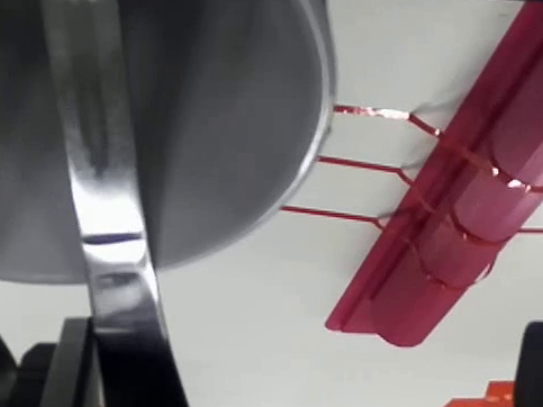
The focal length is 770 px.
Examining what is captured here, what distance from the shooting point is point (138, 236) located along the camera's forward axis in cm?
13.3

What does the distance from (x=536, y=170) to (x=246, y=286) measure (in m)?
0.137

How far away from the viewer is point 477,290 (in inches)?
14.53

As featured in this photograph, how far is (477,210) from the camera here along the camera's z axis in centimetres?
27.7

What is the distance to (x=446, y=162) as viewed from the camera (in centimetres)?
28.3

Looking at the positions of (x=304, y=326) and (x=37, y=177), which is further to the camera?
(x=304, y=326)

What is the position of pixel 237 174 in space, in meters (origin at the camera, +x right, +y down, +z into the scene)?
(-0.006, -0.005, 0.129)

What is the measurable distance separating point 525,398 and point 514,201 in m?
0.113

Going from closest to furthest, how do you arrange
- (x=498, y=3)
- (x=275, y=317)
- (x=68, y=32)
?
(x=68, y=32), (x=498, y=3), (x=275, y=317)

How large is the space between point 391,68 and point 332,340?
0.597ft

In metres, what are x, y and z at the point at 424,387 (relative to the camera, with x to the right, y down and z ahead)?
(0.085, 0.105, 0.452)

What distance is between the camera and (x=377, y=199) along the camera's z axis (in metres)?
0.305

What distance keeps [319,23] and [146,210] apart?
55 mm

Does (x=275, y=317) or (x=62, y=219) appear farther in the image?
(x=275, y=317)

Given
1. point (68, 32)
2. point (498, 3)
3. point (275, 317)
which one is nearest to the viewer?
point (68, 32)

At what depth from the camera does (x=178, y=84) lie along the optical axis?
142mm

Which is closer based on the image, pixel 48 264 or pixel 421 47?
pixel 48 264

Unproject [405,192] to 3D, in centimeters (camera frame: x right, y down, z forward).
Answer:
(4.9, -0.4, 30.2)

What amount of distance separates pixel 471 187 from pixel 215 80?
6.29 inches

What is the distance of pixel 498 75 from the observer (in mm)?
255

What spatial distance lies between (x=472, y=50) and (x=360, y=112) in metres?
0.039

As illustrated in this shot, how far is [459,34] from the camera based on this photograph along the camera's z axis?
9.61 inches

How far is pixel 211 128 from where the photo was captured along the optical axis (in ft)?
0.441
